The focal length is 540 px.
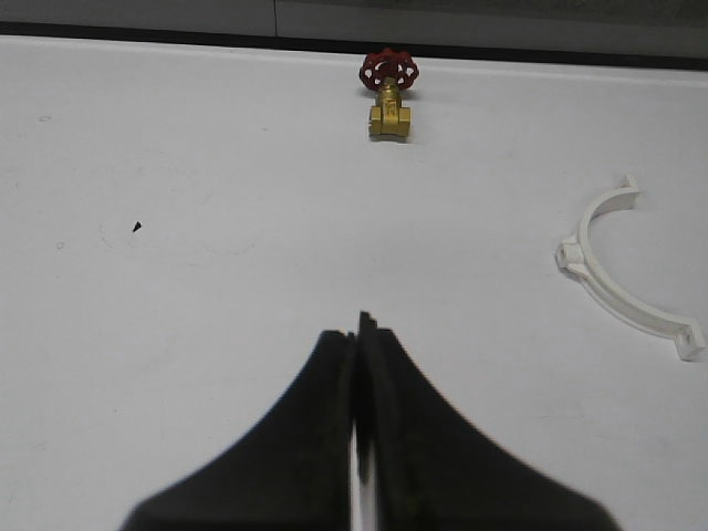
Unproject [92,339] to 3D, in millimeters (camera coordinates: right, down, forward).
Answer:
(-164, 61, 342)

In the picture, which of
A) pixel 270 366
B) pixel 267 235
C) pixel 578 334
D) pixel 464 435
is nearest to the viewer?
pixel 464 435

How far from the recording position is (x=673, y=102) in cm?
52.4

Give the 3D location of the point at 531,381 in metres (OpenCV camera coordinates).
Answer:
(0.111, 0.088, 0.342)

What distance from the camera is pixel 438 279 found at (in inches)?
15.14

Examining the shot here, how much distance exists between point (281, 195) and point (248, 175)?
0.113 feet

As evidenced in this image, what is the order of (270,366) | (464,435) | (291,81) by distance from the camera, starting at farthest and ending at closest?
(291,81), (270,366), (464,435)

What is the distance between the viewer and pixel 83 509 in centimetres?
28.4

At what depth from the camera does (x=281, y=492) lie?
0.062 m

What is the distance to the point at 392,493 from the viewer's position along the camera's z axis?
0.066m

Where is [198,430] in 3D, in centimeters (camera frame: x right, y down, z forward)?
(-8.9, 10.8, 31.2)

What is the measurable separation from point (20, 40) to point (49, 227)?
246 mm

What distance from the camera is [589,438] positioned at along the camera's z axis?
32.2 centimetres

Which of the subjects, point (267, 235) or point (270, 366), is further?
point (267, 235)

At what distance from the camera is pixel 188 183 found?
42.5cm

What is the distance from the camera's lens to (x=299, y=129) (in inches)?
18.50

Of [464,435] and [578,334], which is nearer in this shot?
[464,435]

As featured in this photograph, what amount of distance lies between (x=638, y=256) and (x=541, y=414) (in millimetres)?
158

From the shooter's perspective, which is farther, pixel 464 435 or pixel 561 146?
pixel 561 146

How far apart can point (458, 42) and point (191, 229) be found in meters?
0.328

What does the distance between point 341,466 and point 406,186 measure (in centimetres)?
37.7

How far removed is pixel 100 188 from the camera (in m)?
0.416

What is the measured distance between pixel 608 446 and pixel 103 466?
0.939ft
